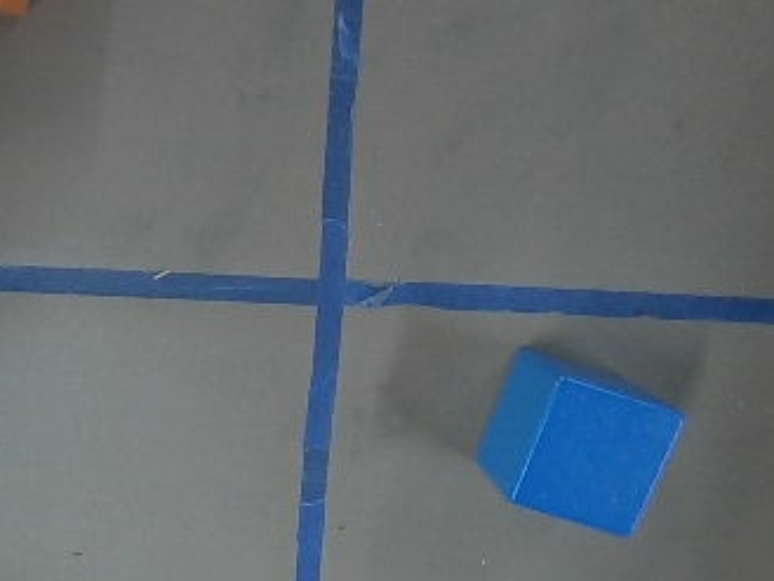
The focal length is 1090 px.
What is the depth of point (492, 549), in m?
0.445
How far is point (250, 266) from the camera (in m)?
0.409
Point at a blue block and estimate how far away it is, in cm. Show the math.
Position in the image: (575, 445)
Edge pixels: (496, 411), (659, 479)
Apparent span = √((659 - 496)² + (479 - 411)²) = 177 px
Actual span ≈ 6.4 cm
Depth = focal length × actual span / apparent span = 1090 × 6.4 / 177 = 39.4 cm
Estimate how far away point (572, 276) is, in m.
0.414
